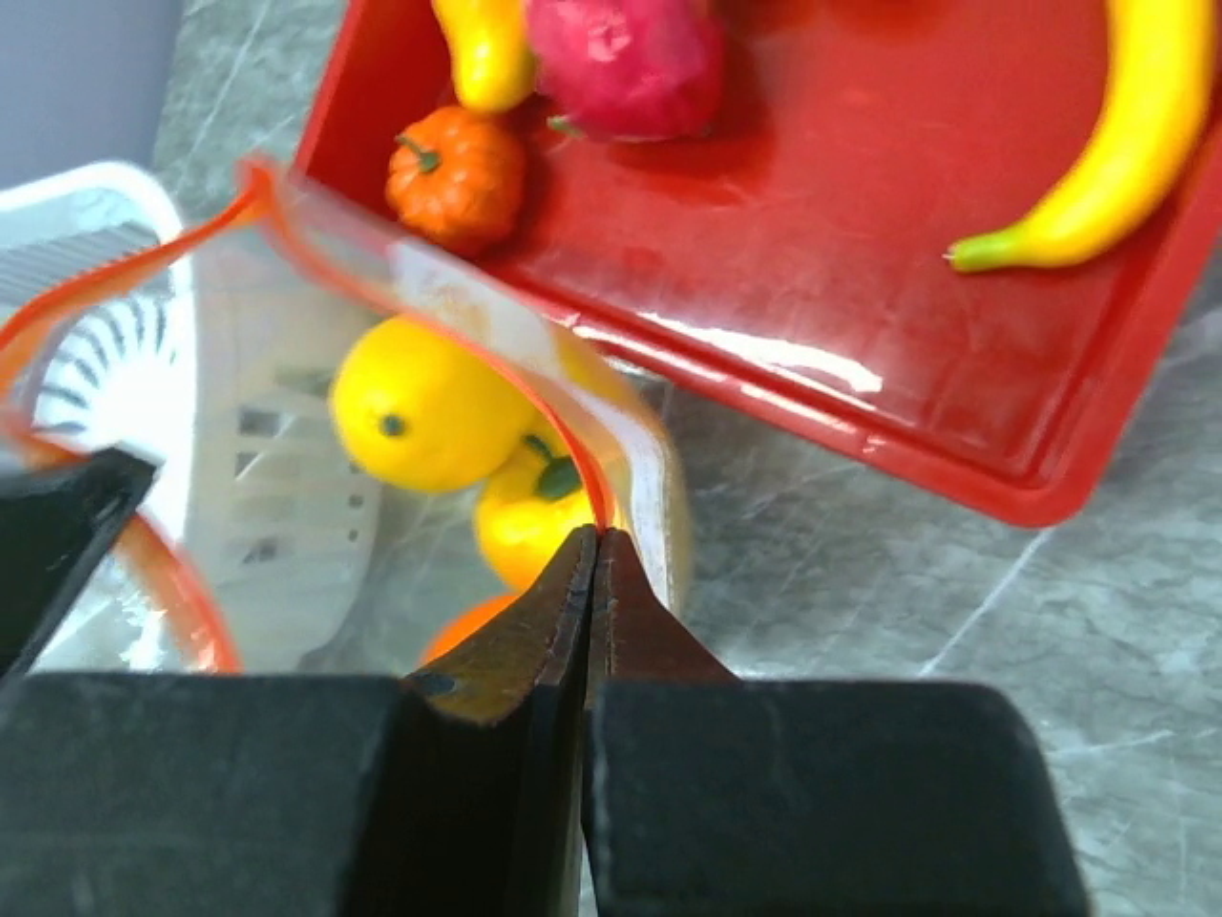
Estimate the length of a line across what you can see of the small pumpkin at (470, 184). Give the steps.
Real size ≈ 8.1 cm
Edges: (391, 156), (520, 202)
Apparent size = √((520 - 391)² + (202 - 156)²) = 137 px
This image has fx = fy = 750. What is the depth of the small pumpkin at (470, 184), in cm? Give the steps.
Depth = focal length · real size / apparent size = 750 · 8.1 / 137 = 44.3 cm
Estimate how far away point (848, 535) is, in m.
0.365
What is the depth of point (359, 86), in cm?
43.4
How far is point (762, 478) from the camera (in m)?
0.384
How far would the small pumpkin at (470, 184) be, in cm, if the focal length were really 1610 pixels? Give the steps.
Depth = focal length · real size / apparent size = 1610 · 8.1 / 137 = 95.2 cm
